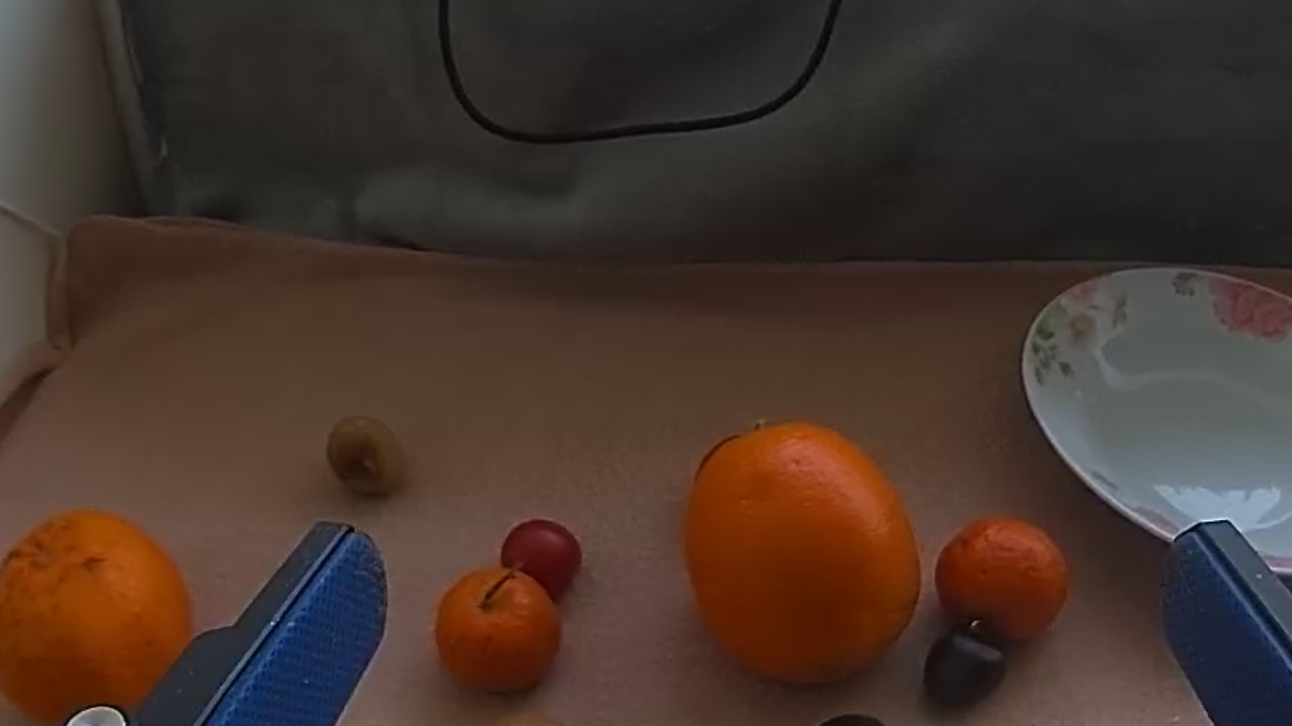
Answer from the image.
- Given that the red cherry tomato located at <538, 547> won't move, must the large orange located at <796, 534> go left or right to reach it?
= left
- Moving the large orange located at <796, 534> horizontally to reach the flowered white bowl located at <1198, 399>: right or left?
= right
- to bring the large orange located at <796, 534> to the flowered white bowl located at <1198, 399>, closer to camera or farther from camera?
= farther
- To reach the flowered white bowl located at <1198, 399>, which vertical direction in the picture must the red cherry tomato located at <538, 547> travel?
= up
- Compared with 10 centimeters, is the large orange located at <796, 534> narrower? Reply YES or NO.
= YES
